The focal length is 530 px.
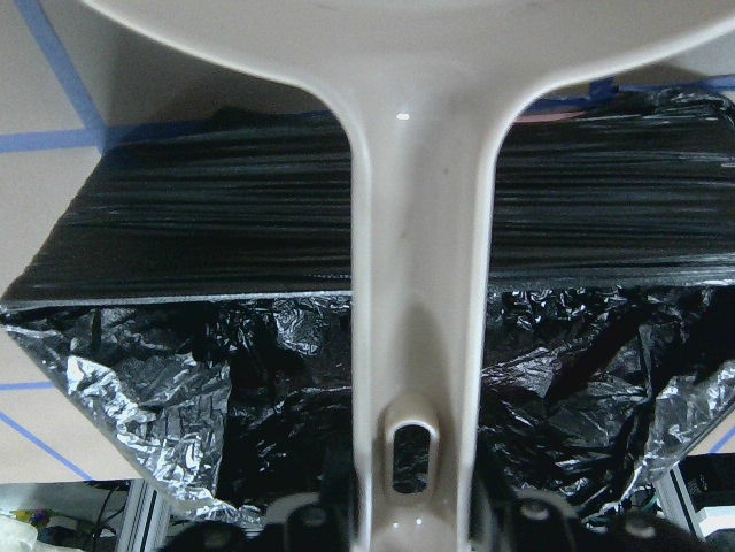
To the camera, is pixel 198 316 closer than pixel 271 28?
No

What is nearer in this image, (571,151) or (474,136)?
(474,136)

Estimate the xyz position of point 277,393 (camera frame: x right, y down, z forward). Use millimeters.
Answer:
(-68, 86, 396)

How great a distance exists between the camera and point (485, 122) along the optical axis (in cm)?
11.4

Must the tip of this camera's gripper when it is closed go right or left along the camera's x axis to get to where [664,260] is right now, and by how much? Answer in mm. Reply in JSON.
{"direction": "right", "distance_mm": 88}

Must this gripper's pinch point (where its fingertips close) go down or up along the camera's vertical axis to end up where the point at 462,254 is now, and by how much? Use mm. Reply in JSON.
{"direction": "up", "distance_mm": 63}

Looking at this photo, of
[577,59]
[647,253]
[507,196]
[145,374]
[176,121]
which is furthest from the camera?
[176,121]

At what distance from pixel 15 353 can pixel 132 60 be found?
0.291 m

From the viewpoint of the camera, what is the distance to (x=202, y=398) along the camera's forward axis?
0.262m

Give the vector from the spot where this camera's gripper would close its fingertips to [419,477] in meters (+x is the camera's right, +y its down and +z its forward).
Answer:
(0.003, 0.003, 0.001)

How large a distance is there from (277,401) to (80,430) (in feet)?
0.819

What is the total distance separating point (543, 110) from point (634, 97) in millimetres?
39

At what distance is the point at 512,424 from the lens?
375 millimetres

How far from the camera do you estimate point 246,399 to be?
0.390 meters

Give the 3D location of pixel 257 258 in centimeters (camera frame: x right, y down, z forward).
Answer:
(-4.1, -0.7, 19.6)

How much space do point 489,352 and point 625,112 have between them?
190mm

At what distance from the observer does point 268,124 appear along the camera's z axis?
0.248 metres

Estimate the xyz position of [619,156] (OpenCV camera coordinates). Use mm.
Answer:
(103, -50, 219)

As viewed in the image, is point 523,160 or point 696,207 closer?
point 696,207

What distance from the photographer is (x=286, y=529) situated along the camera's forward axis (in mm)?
109

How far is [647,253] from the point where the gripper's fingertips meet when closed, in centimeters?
10.9

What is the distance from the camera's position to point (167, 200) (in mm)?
222

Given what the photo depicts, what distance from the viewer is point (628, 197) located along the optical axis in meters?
0.202

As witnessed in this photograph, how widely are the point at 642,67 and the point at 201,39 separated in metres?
0.199

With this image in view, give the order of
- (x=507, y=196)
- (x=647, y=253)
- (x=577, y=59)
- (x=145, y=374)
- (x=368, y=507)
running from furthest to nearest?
1. (x=145, y=374)
2. (x=507, y=196)
3. (x=647, y=253)
4. (x=368, y=507)
5. (x=577, y=59)

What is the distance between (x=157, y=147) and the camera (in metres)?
0.251

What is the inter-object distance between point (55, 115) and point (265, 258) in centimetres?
13.8
